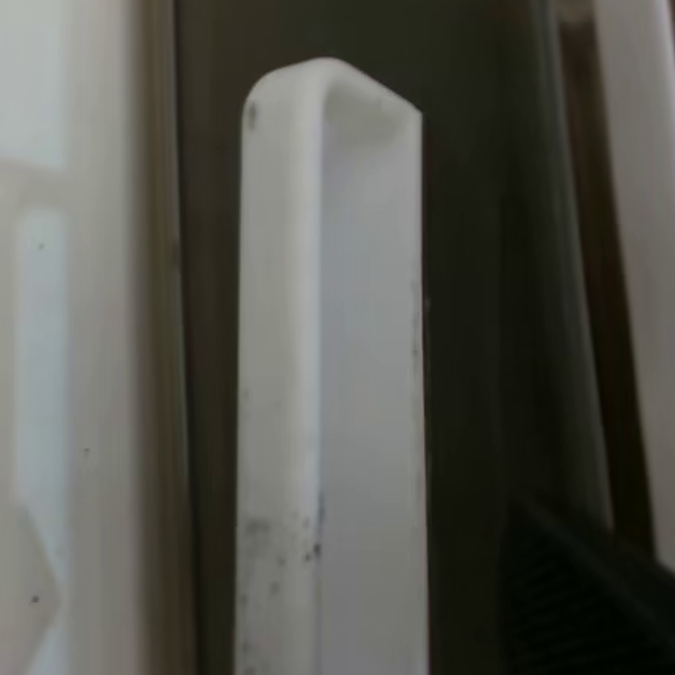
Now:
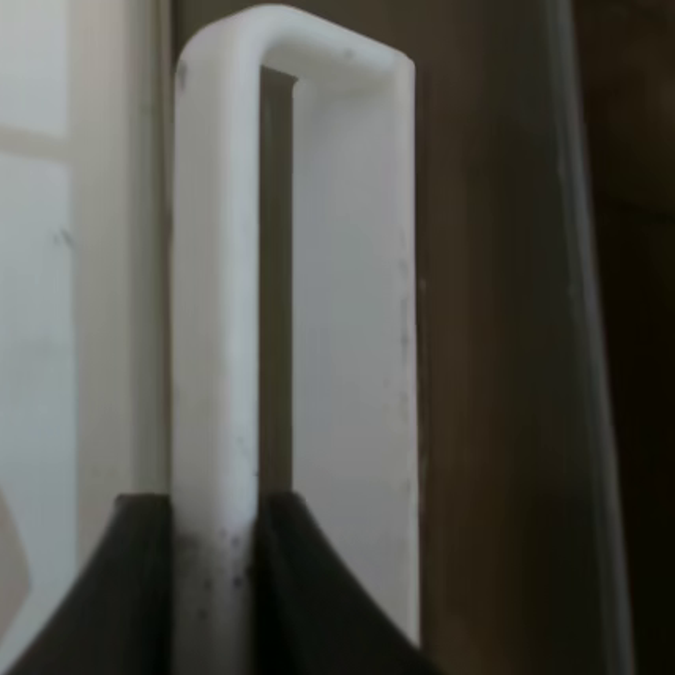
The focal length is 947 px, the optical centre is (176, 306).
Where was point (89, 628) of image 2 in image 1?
on the gripper
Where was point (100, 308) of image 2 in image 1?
out of view
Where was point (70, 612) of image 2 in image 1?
on the gripper
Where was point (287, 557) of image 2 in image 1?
on the gripper
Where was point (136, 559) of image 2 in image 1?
on the gripper
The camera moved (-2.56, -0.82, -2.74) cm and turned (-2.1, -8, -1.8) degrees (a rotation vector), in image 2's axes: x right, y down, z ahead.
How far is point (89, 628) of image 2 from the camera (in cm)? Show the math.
Same point in image 1: it moves with the camera, so can't triangulate
Estimated depth ≈ 8.7 cm
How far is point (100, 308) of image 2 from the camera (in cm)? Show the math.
Same point in image 1: out of view, so can't triangulate
Estimated depth ≈ 17.5 cm
